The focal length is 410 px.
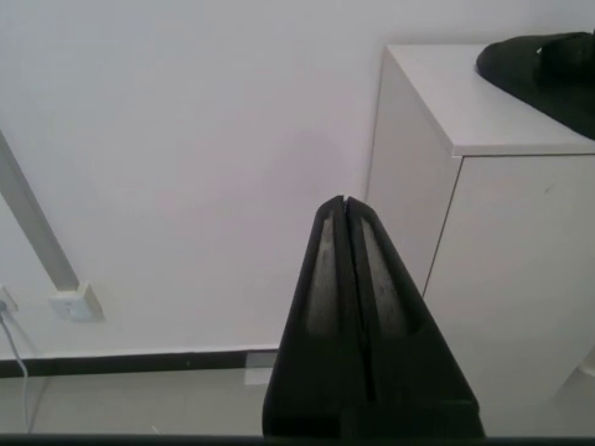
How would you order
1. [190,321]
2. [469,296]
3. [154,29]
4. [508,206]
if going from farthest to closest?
[190,321] > [154,29] > [469,296] > [508,206]

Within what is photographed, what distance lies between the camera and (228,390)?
887 millimetres

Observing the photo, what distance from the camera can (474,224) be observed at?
0.332 metres

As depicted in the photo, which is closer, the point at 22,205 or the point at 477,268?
the point at 477,268

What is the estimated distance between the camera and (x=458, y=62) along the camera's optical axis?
1.432 ft

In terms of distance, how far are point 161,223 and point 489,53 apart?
51.4 centimetres

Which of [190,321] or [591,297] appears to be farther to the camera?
[190,321]

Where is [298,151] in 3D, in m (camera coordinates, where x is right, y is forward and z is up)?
(0.001, 0.587, 0.102)

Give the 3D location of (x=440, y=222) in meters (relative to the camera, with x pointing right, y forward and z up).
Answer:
(0.119, 0.335, 0.001)

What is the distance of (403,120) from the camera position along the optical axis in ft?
1.394

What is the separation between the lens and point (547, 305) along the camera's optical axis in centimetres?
41.4

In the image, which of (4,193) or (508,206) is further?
(4,193)

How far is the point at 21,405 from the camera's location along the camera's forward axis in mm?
876

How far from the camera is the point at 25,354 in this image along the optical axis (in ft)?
2.872

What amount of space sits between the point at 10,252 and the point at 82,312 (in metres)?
0.158

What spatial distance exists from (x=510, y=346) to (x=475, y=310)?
9.8 cm

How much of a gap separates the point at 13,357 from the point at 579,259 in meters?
1.031

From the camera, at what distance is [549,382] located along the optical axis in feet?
1.748

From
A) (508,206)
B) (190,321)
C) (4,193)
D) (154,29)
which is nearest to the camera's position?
(508,206)

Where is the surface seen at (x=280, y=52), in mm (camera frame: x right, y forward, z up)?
(-20, 504, 209)

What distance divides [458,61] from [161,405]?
846mm

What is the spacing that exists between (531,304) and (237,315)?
55.2 centimetres

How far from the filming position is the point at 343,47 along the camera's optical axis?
50.3 centimetres
